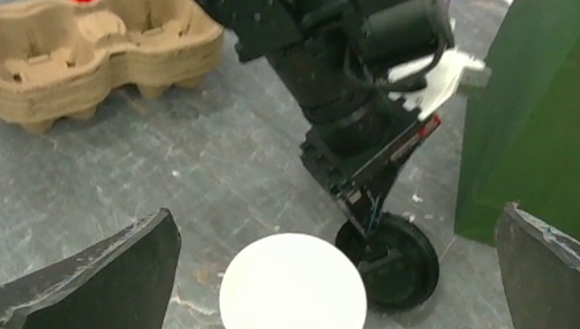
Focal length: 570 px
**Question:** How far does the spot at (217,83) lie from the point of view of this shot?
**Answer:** 604 millimetres.

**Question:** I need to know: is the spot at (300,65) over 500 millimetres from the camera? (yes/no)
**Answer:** No.

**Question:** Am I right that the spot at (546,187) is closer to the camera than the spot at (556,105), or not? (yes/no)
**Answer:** No.

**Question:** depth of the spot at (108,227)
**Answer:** 483 millimetres.

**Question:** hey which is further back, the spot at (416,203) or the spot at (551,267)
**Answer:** The spot at (416,203).

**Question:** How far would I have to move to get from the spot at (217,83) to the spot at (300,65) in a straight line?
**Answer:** 259 millimetres.

